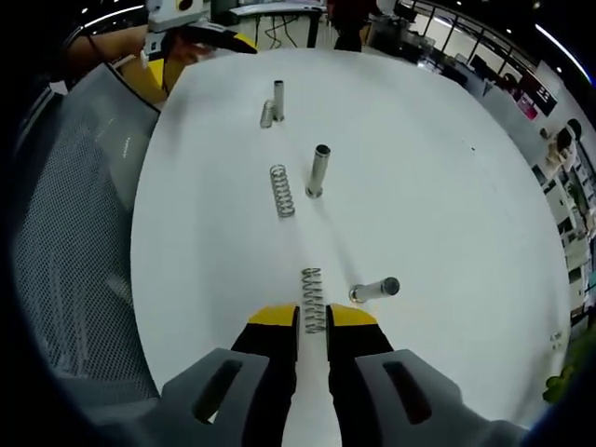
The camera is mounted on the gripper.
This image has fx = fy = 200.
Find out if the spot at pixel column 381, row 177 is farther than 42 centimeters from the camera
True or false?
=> False
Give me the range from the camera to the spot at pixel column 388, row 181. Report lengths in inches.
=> ~8.3 inches
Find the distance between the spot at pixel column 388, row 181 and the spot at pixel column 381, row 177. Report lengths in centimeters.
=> ~1.0 centimeters
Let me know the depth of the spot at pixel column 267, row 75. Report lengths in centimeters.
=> ~31.1 centimeters
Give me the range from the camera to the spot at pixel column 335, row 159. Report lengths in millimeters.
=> ~215 millimeters
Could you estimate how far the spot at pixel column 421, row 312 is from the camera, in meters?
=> ~0.147 meters
